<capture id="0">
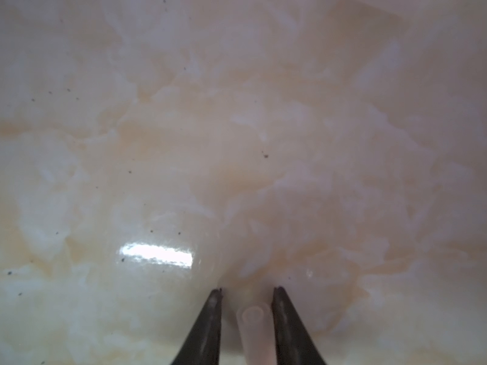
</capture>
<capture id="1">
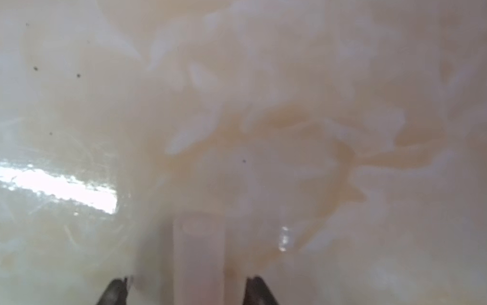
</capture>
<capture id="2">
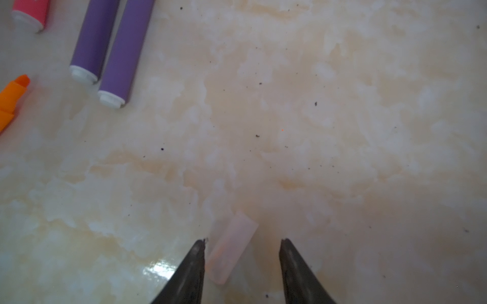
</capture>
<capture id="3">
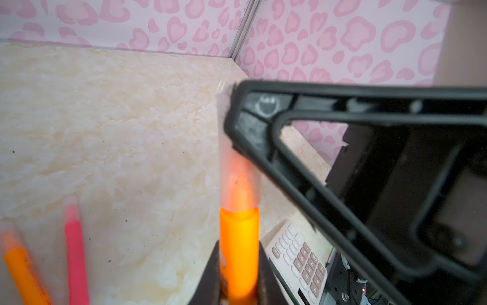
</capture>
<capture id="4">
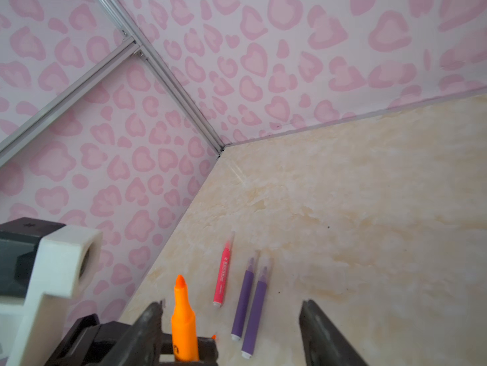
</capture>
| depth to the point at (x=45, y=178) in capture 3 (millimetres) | 240 |
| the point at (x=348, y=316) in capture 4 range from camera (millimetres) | 280 |
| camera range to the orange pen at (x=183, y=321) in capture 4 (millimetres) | 133 |
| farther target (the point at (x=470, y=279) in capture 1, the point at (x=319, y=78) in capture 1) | point at (x=470, y=279) in capture 1 |
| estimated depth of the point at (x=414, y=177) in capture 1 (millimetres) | 109 |
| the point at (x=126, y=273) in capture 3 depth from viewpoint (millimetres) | 223 |
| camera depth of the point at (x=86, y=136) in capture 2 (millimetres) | 119 |
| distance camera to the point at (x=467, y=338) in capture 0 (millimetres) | 96 |
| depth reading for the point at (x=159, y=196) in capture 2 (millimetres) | 112 |
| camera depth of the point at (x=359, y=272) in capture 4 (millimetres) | 304 |
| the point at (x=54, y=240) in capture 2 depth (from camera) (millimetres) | 106 |
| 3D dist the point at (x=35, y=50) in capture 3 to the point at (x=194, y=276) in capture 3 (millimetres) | 517 |
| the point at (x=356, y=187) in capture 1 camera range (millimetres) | 107 |
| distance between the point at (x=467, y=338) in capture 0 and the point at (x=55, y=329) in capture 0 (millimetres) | 201 |
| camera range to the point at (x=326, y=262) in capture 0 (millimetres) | 94 |
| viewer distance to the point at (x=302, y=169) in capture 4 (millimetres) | 491 |
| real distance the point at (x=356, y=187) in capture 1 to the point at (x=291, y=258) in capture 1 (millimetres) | 29 |
